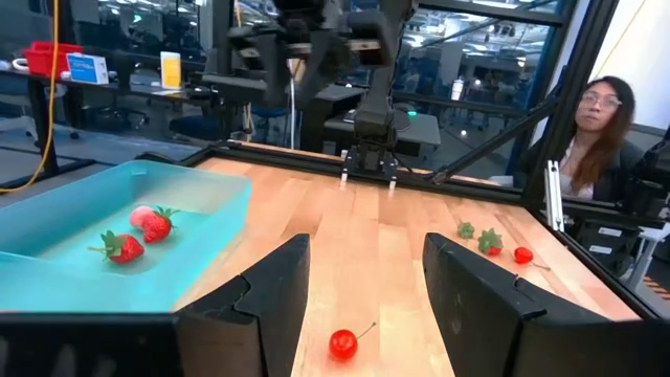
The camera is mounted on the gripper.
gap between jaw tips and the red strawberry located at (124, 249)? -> Distance is 14.2 inches.
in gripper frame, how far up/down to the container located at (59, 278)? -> The gripper's vertical error to the container located at (59, 278), expressed in its own frame, is 4.0 inches down.
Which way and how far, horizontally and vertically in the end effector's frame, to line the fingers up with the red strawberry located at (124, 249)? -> Move the gripper 9.7 inches left and 5.1 inches down.
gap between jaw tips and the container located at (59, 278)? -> Distance is 11.4 inches.
